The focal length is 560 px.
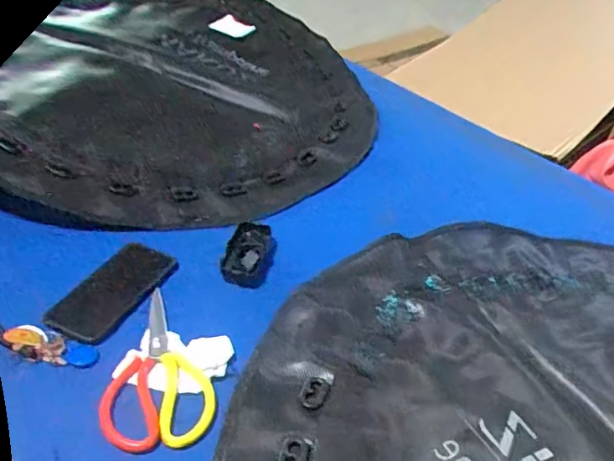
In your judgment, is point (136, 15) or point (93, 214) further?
point (136, 15)

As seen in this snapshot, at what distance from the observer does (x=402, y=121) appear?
1.082m

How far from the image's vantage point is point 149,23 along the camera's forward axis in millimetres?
1211

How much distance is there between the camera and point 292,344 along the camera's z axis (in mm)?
661

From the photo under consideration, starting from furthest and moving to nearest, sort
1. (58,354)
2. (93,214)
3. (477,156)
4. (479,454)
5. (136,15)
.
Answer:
(136,15), (477,156), (93,214), (58,354), (479,454)

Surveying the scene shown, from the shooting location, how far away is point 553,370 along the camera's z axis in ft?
2.137

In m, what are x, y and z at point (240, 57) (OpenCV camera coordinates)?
(-0.143, -0.375, 1.222)

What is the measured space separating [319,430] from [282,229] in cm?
33.6

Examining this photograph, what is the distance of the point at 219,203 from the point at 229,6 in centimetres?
68.7

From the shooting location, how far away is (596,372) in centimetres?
66.0

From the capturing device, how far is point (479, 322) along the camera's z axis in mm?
693

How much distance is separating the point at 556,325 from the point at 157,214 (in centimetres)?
56.8

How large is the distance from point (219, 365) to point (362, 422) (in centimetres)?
16.8

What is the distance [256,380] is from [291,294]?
134mm

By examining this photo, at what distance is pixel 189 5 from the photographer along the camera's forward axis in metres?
1.301

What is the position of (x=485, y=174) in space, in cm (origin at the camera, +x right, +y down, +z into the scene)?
(34.4, -10.8, 108.8)

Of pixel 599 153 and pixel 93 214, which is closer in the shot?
pixel 93 214

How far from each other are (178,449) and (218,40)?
37.81 inches

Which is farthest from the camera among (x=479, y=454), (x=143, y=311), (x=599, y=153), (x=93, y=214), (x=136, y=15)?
(x=599, y=153)

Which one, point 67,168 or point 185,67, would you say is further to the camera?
point 185,67

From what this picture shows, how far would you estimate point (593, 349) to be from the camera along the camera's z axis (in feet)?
2.271

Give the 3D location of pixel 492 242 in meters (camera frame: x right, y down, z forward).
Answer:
(0.270, 0.018, 0.822)

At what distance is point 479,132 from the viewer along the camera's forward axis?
116.4 cm
